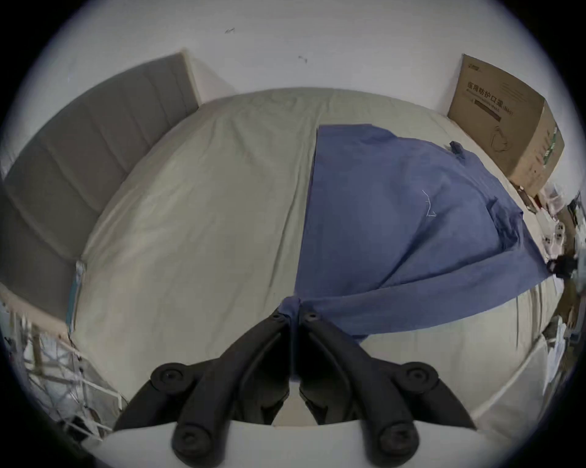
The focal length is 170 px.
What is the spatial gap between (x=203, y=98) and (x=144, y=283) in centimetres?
103.0

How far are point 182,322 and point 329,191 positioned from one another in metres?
0.255

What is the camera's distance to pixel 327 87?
65.9 cm

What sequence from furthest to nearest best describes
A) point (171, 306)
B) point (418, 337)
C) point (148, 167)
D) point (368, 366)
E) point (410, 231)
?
point (148, 167) → point (410, 231) → point (171, 306) → point (418, 337) → point (368, 366)

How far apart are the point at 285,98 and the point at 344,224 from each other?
0.602 metres

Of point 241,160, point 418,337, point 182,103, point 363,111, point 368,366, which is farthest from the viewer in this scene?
point 182,103

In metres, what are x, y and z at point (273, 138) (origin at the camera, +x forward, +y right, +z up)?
(0.342, -0.042, 0.210)

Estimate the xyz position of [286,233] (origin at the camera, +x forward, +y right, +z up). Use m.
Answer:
(0.211, -0.008, 0.001)

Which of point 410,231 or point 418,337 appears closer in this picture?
point 418,337

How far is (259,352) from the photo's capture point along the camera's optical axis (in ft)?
0.202

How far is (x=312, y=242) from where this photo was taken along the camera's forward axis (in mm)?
200

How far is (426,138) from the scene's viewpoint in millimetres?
367

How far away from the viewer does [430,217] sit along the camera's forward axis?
0.207 metres

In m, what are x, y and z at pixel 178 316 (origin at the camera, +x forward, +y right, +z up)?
(0.158, -0.131, -0.095)

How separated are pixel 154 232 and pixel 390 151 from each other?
0.462m

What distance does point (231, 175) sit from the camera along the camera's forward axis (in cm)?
27.8

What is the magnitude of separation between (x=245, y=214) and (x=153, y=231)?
0.541 ft

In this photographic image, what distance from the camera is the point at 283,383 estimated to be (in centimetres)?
7.4

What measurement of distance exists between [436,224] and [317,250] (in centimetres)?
18.6

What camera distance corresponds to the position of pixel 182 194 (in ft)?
0.870

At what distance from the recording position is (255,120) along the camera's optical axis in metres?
0.414

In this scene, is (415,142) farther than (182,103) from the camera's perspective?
No

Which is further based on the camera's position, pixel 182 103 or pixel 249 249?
pixel 182 103
